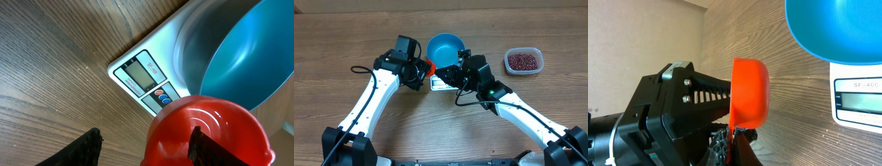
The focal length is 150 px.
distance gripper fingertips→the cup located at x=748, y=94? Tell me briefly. The gap from the gripper tips to the cup located at x=748, y=94 is around 2.9 centimetres.
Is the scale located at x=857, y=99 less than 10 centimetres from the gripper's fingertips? nope
